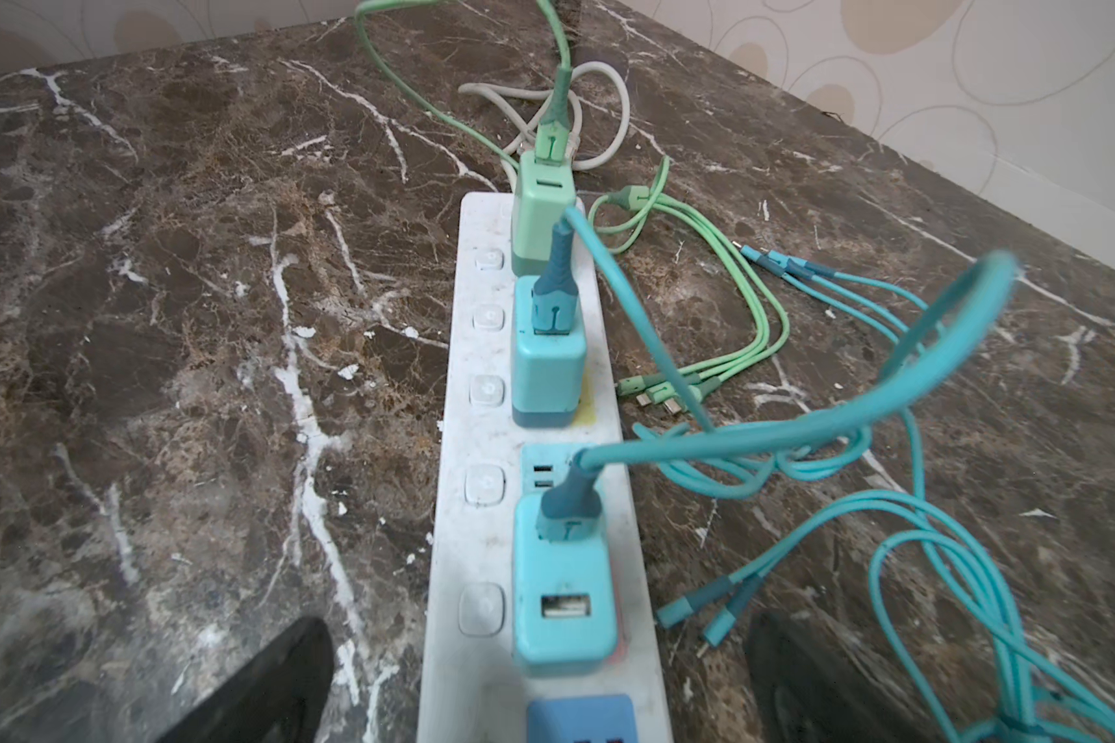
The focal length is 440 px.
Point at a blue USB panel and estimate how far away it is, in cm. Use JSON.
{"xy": [582, 736], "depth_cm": 13.1}
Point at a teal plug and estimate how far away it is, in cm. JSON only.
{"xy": [547, 364], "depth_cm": 16.3}
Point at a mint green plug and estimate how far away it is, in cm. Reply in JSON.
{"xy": [541, 208], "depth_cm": 19.9}
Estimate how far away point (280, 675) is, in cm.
7.7
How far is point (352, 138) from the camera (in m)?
0.355
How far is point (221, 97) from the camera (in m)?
0.377
